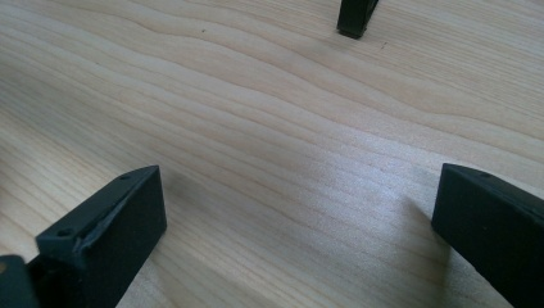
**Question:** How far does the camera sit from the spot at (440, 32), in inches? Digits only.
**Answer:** 4.6

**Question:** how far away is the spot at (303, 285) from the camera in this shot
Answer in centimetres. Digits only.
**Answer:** 7.4

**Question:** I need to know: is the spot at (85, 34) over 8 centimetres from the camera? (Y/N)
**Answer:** Y.

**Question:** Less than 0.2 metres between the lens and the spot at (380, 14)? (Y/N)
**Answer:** Y.

